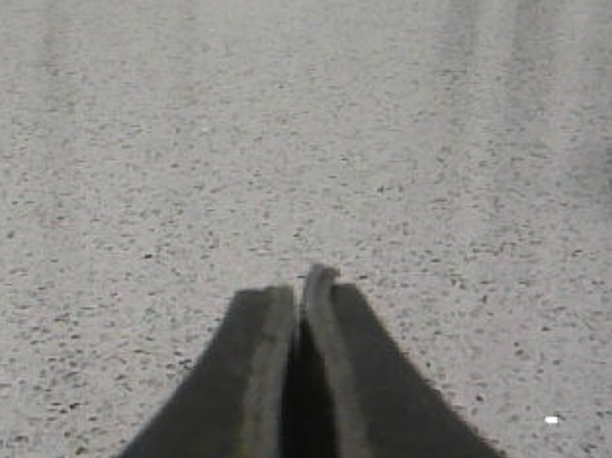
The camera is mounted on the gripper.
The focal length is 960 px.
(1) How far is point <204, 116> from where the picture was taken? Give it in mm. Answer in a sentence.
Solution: In camera coordinates, point <204, 116> has a depth of 402 millimeters.
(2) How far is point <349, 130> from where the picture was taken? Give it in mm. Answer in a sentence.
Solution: In camera coordinates, point <349, 130> has a depth of 389 millimeters.
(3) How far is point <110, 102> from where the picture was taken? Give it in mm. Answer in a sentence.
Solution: In camera coordinates, point <110, 102> has a depth of 415 millimeters.
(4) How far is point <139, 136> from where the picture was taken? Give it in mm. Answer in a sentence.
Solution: In camera coordinates, point <139, 136> has a depth of 384 millimeters.
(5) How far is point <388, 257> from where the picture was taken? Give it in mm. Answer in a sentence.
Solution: In camera coordinates, point <388, 257> has a depth of 303 millimeters.
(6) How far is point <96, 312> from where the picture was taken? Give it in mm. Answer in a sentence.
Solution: In camera coordinates, point <96, 312> has a depth of 276 millimeters.
